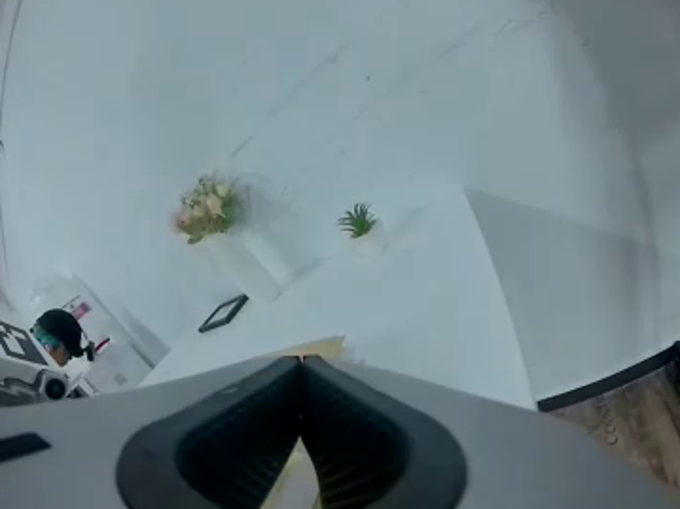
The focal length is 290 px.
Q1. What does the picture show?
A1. A gripper's view of a white table with a vase of flowers, a little potted plant and a black-framed object on it.

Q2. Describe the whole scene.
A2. A dark two-fingered gripper points toward a white table set against a pale wall with faint marbling. On the table are a white vase of pale flowers, a small green potted plant and a black-framed object lying nearby. At the left edge, a person in a dark cap is partly visible, and wood-look flooring shows at the lower right.

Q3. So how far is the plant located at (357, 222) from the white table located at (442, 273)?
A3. 18.9cm.

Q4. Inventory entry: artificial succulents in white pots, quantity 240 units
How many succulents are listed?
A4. 240 units

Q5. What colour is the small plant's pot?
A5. The small plant's pot is white.

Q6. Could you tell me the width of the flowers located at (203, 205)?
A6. 16.6cm.

